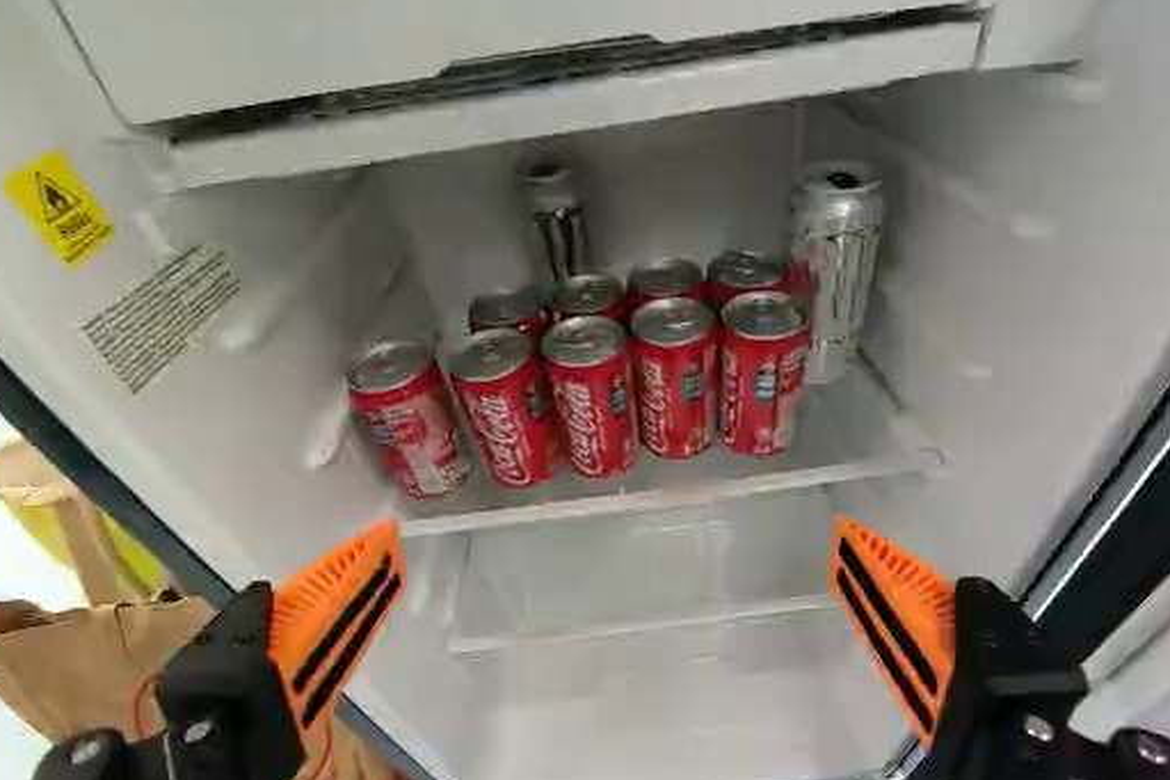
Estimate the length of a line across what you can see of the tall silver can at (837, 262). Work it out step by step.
Actual size: about 15.6 cm
Opposite edges: (837, 161), (837, 378)
Size in the image = 378 - 161 = 217 px
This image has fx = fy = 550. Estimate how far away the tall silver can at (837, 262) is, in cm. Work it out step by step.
Depth = focal length * actual size / size in the image = 550 * 15.6 / 217 = 39.5 cm
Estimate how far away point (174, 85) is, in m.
0.197
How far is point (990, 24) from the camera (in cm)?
21.3
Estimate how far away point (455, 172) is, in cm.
48.9
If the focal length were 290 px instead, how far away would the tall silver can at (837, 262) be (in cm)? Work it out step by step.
Depth = focal length * actual size / size in the image = 290 * 15.6 / 217 = 20.8 cm
